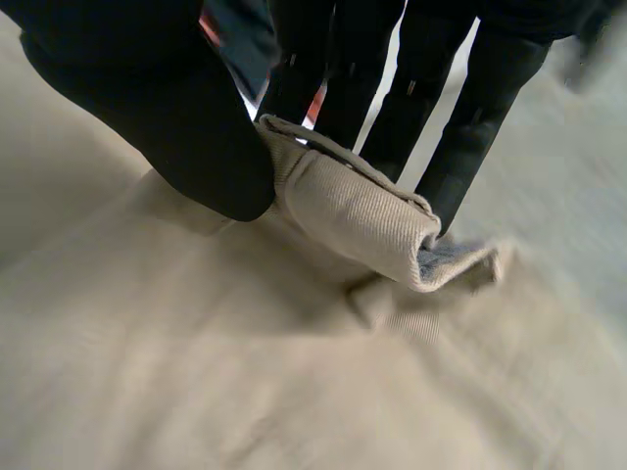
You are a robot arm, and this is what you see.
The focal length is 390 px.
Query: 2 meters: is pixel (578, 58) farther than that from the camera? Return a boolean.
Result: False
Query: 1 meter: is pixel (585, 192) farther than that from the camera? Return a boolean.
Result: False
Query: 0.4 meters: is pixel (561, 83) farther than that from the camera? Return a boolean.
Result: True
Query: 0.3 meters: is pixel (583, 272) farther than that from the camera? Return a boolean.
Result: True
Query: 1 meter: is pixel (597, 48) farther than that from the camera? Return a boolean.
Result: False
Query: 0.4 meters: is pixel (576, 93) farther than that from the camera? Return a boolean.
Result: True
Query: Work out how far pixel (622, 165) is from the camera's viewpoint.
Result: 0.622 meters.
